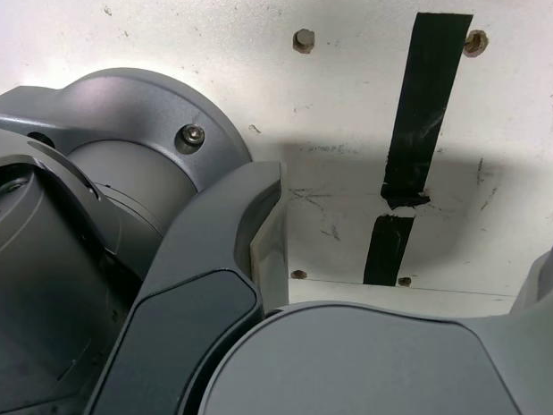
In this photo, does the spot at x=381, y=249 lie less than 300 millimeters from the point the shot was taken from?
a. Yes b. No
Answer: a
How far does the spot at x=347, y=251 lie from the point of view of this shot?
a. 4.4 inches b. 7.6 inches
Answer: b
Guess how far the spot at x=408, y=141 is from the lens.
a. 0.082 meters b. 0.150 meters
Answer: b
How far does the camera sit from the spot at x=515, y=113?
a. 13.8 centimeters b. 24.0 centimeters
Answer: a
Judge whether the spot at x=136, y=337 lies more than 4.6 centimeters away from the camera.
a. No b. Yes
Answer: b
